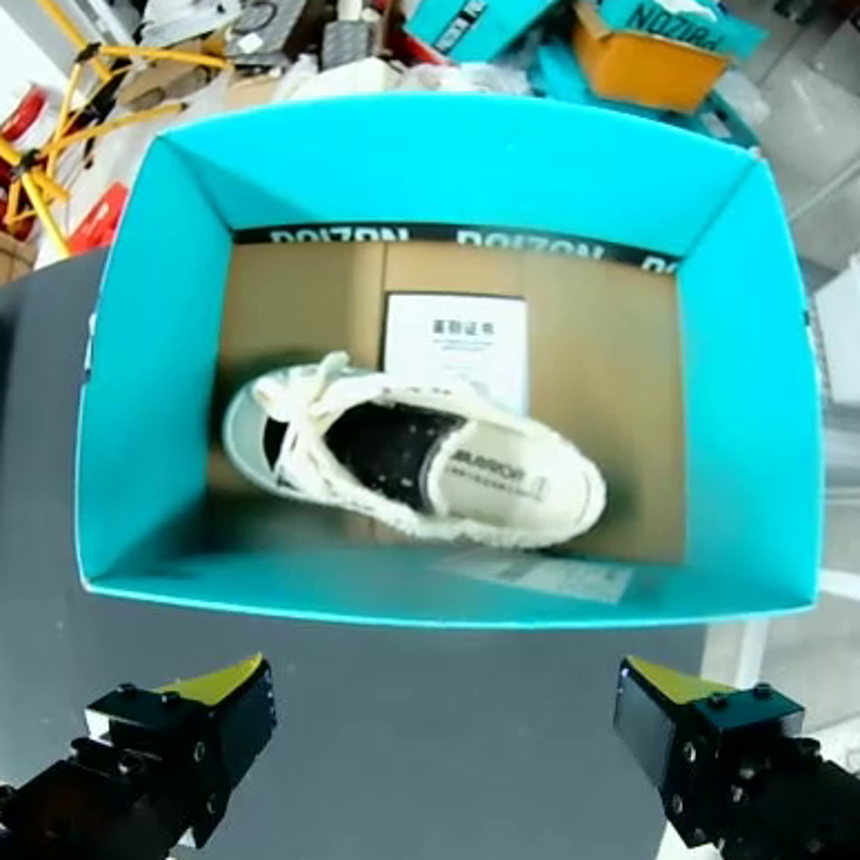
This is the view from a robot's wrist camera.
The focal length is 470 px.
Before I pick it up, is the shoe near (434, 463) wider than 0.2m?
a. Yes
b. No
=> b. No
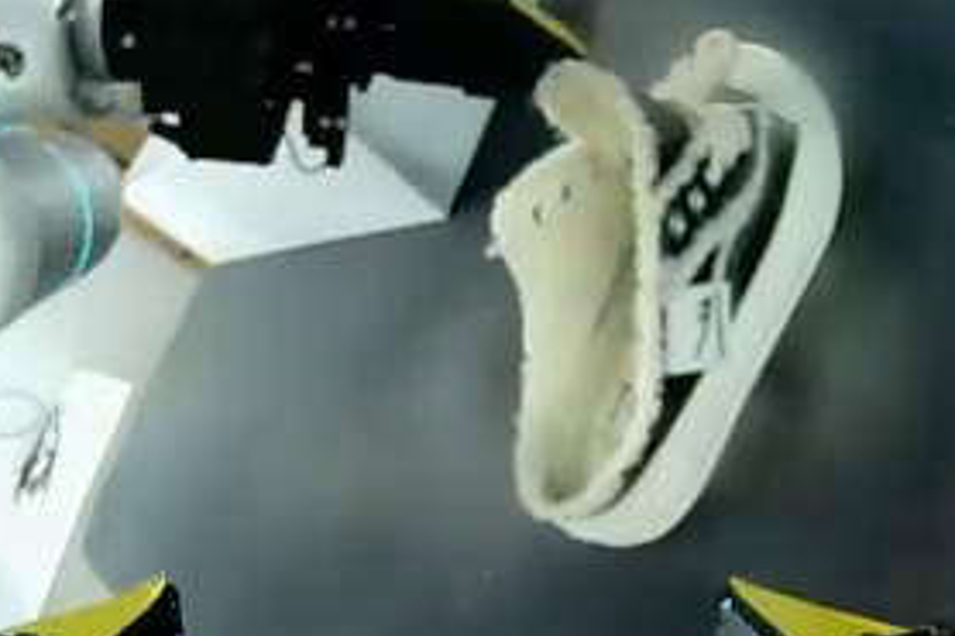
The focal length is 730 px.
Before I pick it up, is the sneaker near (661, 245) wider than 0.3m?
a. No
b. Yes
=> a. No
